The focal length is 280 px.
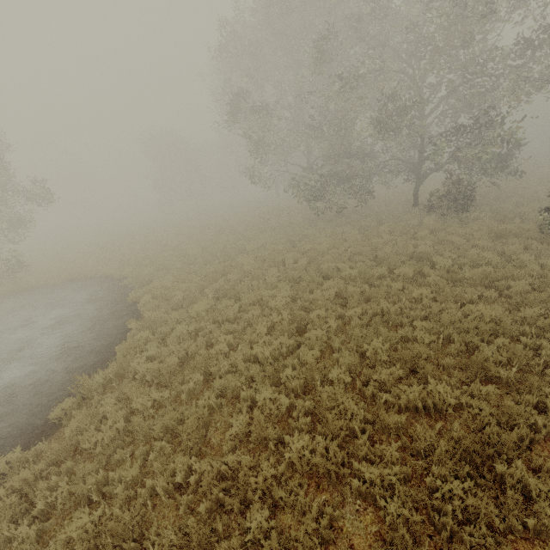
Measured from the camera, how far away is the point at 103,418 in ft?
20.7

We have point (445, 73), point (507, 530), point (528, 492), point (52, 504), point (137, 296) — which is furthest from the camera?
point (445, 73)

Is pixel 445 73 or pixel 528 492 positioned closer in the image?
pixel 528 492

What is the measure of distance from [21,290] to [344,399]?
856 inches

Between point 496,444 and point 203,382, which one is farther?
point 203,382

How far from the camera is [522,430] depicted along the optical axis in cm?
427

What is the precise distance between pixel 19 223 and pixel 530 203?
33026 mm

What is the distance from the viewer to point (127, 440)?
566cm

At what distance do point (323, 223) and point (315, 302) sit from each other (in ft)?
37.5

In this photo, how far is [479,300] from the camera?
7984 mm

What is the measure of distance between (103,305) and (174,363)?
808cm

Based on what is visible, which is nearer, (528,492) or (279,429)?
(528,492)

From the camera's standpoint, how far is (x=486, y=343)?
6648 mm

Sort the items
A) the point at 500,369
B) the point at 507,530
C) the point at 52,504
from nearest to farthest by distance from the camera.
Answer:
the point at 507,530 < the point at 52,504 < the point at 500,369

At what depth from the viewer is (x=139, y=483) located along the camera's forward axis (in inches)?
192

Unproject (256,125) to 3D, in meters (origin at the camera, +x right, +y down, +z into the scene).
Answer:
(-1.23, -9.90, 18.27)

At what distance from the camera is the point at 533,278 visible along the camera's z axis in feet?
27.5

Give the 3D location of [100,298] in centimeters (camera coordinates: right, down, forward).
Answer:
(-899, 122, 1414)

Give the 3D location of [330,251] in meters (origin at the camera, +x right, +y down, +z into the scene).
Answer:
(2.83, -1.20, 14.02)

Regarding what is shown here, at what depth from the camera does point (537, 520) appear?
11.9 feet

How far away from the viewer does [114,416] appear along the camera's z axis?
19.6ft

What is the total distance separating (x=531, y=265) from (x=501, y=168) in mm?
10831
